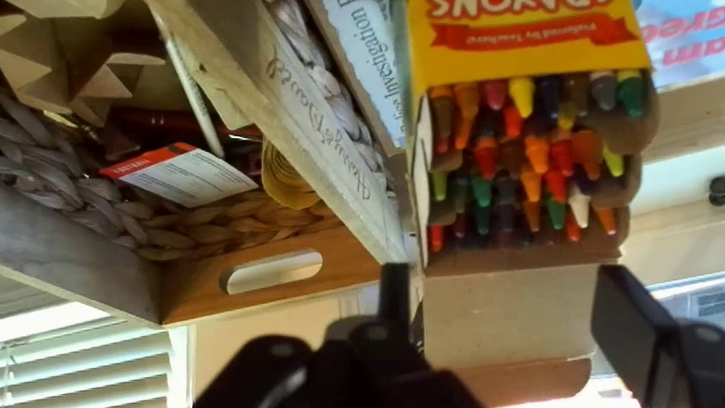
(1) For the brown rectangular wooden tray near (248, 69) and pixel (646, 161), which is farther from the camera? Reply in plain English.
Solution: From the camera's viewpoint, the farther of the brown rectangular wooden tray near (248, 69) and pixel (646, 161) is pixel (646, 161).
(2) For pixel (92, 72) and the yellow-and-green rectangular cardboard crayon box near (530, 27), which is farther from the camera? Reply in plain English.
Solution: From the camera's viewpoint, the farther of pixel (92, 72) and the yellow-and-green rectangular cardboard crayon box near (530, 27) is pixel (92, 72).
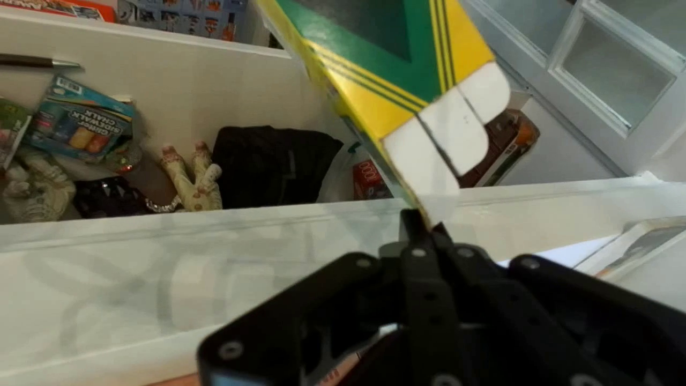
(3) For pixel (23, 26) and the pale countertop near (117, 290), which is farther from the camera? Reply in plain English.
Solution: From the camera's viewpoint, the farther of pixel (23, 26) and the pale countertop near (117, 290) is pixel (23, 26).
(4) For pixel (522, 72) and pixel (669, 76), which is farther from the camera? Reply in plain English.
Solution: From the camera's viewpoint, the farther of pixel (522, 72) and pixel (669, 76) is pixel (522, 72).
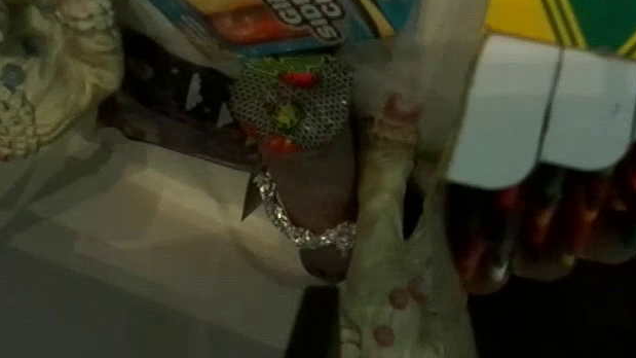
(5) For the pink-buttoned figurine near (388, 328) and the green-and-yellow carton near (625, 19), which is farther from the camera? Reply in plain English.
Solution: From the camera's viewpoint, the farther of the pink-buttoned figurine near (388, 328) and the green-and-yellow carton near (625, 19) is the pink-buttoned figurine.
(6) For the cone-hatted figurine near (4, 71) and pixel (72, 333), which is farther from the camera? Reply in plain English.
Solution: From the camera's viewpoint, the farther of the cone-hatted figurine near (4, 71) and pixel (72, 333) is pixel (72, 333).
